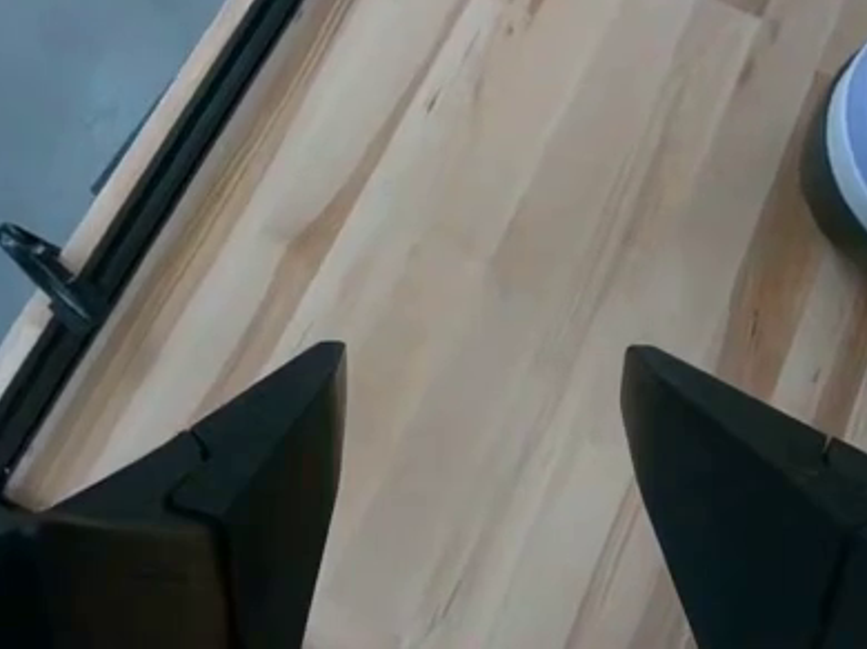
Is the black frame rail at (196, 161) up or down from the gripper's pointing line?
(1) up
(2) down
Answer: 2
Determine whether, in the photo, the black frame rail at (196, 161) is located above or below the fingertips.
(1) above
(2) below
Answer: 1
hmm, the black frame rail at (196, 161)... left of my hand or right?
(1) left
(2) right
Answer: 1
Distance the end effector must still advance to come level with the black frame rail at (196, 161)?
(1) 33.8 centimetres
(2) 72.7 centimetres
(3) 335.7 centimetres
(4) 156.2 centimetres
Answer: 1
